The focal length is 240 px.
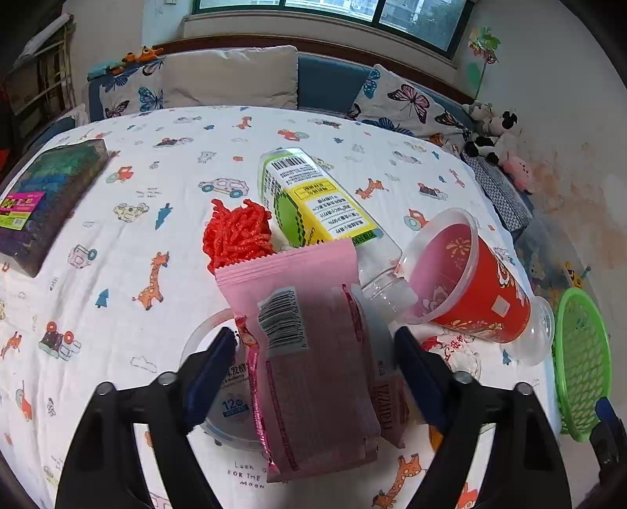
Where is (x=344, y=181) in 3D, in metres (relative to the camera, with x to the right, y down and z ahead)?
(0.037, -0.098, 0.267)

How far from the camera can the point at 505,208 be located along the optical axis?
0.77m

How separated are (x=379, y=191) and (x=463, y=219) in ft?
0.47

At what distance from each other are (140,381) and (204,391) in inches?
3.63

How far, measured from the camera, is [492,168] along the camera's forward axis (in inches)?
33.76

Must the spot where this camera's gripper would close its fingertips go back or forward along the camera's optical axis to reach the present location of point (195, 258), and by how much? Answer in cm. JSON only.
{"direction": "forward", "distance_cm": 4.5}

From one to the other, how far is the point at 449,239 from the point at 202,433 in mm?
226

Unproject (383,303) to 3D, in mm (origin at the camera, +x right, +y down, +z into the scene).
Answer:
(41, 21, 134)

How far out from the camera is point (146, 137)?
0.881 ft

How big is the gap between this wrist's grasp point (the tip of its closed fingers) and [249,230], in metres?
0.07

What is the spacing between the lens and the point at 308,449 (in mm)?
78

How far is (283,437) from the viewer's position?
80 millimetres

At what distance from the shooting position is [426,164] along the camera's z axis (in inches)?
13.96

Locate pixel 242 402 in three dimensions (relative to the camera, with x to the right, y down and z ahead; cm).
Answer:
(-3.8, 7.4, 11.2)

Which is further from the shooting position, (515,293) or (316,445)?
(515,293)

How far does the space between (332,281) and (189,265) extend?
12.5 cm

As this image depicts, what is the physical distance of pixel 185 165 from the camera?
238 millimetres

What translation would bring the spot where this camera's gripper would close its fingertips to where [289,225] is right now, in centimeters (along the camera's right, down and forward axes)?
(-1.8, -6.5, 4.8)

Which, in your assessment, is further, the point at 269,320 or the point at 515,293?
the point at 515,293

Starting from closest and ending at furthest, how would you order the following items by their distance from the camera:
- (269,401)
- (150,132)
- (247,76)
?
(269,401)
(150,132)
(247,76)

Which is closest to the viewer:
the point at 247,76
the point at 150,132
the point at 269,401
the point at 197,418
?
the point at 197,418

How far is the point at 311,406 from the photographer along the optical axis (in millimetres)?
85

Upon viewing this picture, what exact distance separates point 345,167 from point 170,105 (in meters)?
0.94

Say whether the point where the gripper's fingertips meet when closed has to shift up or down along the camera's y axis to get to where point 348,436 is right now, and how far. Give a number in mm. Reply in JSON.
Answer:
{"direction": "down", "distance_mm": 35}

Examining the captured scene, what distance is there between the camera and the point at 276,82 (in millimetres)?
758

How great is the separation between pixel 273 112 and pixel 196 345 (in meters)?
0.39

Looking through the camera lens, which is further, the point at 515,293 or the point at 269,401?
the point at 515,293
